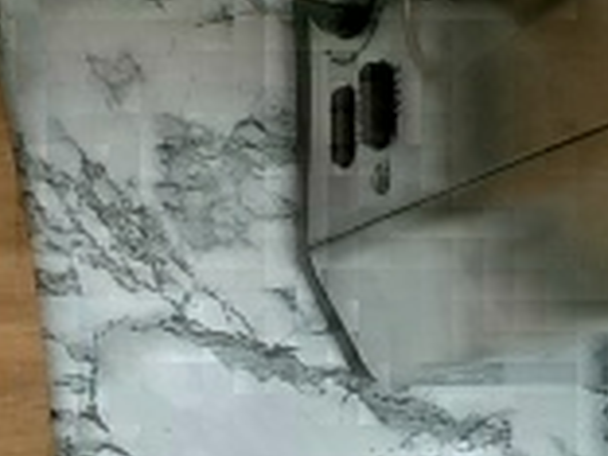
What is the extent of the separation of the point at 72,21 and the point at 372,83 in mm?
82

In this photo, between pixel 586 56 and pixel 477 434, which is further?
pixel 477 434

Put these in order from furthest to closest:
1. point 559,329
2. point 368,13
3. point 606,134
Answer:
1. point 368,13
2. point 559,329
3. point 606,134

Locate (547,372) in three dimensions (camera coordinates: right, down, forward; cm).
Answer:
(5.8, 3.4, 29.5)

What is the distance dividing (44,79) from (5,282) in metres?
0.052

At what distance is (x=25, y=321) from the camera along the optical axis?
234 millimetres

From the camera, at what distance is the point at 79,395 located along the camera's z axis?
253mm

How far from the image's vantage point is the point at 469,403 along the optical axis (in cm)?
28.6

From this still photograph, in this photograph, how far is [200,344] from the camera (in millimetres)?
265

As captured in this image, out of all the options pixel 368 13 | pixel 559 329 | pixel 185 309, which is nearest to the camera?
pixel 559 329

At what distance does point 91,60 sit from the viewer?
0.267 meters

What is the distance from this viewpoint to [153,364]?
0.855 ft

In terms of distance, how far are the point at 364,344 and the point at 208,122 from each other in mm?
66

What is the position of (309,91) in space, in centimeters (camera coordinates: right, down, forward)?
(0.1, -2.9, 25.6)

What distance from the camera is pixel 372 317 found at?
23.5 centimetres

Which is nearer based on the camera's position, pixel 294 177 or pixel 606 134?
pixel 606 134

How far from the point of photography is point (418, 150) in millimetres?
208

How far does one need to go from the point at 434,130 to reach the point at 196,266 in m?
0.083

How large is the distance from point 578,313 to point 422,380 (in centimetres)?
5.5

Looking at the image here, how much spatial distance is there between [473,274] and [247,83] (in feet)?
0.324

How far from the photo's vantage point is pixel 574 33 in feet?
0.549

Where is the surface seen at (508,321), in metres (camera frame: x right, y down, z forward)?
(0.033, 0.015, 0.198)

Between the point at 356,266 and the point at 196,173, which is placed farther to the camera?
the point at 196,173
